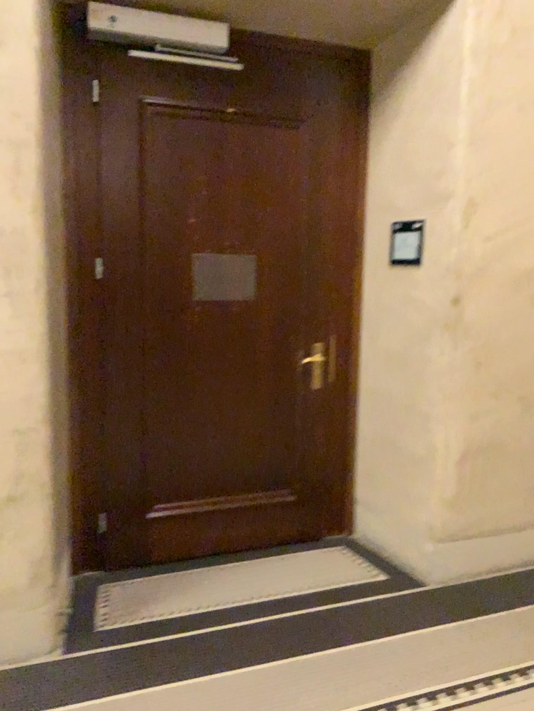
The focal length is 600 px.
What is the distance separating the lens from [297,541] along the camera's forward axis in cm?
321

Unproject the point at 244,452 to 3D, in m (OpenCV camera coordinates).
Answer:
(-0.12, 0.51, 3.04)

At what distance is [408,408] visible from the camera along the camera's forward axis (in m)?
2.87

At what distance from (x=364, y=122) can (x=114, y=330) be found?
1.61 meters

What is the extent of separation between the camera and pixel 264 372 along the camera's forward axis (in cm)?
301

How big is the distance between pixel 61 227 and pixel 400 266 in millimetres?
1563

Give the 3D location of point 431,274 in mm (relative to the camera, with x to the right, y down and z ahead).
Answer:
(738, -356, 2703)

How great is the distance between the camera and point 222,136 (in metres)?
2.76

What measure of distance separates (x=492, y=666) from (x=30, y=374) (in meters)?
2.02

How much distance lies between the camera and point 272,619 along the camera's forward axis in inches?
98.5

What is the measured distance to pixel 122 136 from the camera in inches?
103

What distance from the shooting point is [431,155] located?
266 cm

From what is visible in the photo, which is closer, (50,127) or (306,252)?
(50,127)

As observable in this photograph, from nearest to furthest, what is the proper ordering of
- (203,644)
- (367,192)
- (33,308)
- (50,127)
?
(33,308) → (203,644) → (50,127) → (367,192)

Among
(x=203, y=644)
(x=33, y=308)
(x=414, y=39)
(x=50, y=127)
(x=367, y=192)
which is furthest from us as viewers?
(x=367, y=192)

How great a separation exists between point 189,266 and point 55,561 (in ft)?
4.60

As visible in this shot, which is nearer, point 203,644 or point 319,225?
point 203,644

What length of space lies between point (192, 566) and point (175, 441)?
632 millimetres

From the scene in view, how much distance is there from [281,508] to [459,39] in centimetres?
236

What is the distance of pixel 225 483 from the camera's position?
3025 mm

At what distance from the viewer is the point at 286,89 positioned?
9.32 ft

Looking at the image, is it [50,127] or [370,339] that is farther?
[370,339]

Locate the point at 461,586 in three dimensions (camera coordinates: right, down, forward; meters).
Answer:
(0.91, 1.10, 2.81)
